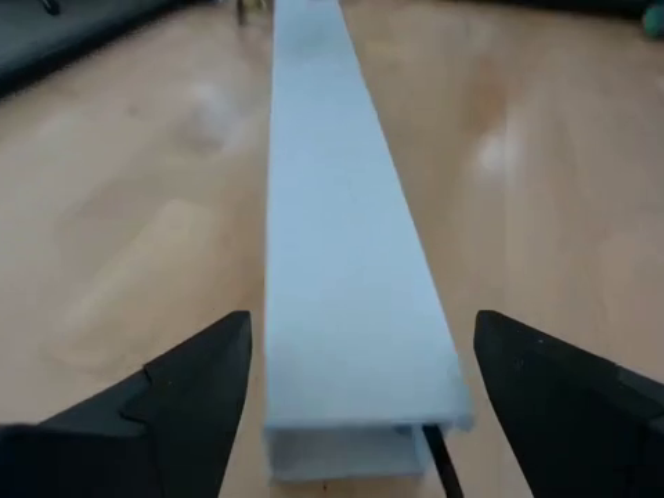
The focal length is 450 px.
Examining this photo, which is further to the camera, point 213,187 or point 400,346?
point 213,187

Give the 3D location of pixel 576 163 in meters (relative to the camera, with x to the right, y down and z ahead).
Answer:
(0.154, -0.054, 0.283)

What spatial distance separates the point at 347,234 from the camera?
14.0 cm

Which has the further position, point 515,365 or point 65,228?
point 65,228

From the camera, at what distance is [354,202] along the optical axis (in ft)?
0.498

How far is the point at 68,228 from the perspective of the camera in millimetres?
215

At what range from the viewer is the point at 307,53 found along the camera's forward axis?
0.822 ft

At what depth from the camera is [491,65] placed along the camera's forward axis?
0.401m

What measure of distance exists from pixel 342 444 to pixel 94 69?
35.6 cm

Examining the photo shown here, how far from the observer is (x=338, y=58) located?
24.6 cm

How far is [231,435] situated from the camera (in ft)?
0.295

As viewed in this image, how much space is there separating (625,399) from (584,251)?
17.9 cm

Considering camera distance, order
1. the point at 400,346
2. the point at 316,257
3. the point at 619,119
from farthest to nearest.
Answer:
1. the point at 619,119
2. the point at 316,257
3. the point at 400,346

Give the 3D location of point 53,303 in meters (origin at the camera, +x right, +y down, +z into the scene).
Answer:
(-0.114, 0.022, 0.181)

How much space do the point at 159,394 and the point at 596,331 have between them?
182mm

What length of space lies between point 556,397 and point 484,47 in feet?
1.427

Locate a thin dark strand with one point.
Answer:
(439, 457)

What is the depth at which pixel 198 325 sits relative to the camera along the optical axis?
177mm
